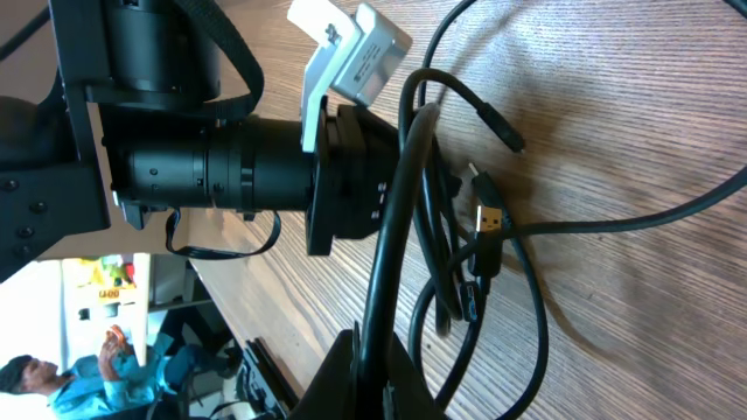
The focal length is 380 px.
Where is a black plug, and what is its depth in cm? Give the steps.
Pixel: (507, 133)
Edge pixels: (481, 107), (522, 148)
Size in the image = √((522 - 481)² + (148 - 107)²) = 58 px
True size ≈ 3.6 cm
Depth = focal length × true size / size in the image = 380 × 3.6 / 58 = 23.6 cm
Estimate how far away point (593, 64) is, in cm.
20.4
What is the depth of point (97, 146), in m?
0.19
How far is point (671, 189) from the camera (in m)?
0.18
